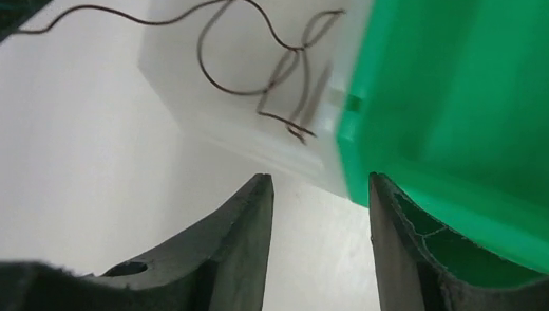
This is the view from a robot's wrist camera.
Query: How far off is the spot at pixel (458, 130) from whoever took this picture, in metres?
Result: around 0.244 m
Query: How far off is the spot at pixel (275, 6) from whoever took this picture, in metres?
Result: around 0.295 m
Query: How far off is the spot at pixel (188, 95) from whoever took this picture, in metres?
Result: around 0.339 m
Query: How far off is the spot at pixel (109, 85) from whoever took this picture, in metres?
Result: around 0.379 m
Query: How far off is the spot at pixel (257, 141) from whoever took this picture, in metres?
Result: around 0.313 m
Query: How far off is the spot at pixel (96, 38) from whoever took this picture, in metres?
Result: around 0.381 m
